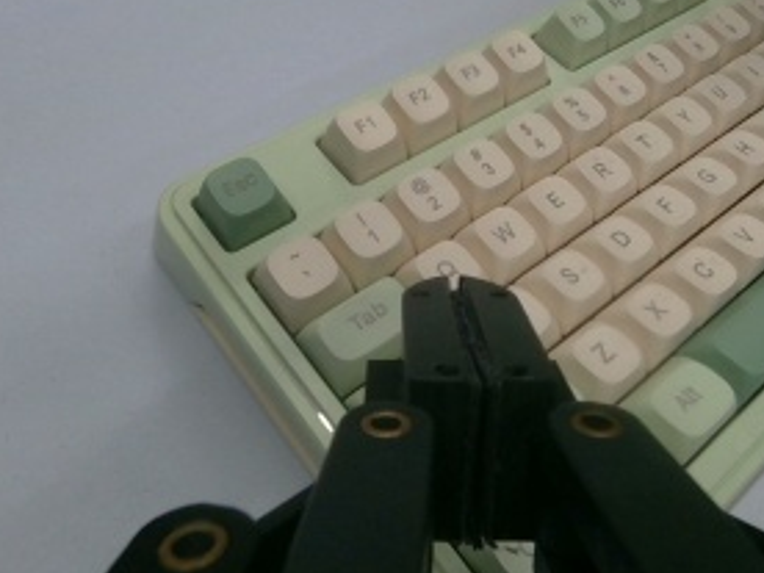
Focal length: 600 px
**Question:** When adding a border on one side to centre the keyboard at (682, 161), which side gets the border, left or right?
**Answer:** Right.

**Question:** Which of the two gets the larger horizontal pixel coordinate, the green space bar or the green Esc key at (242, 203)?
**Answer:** The green space bar.

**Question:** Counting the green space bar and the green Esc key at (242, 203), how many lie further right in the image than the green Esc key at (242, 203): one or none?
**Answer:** One.

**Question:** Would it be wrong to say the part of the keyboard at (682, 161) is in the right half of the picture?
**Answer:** No.

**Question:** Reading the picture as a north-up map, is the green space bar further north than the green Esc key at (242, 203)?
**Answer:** No.

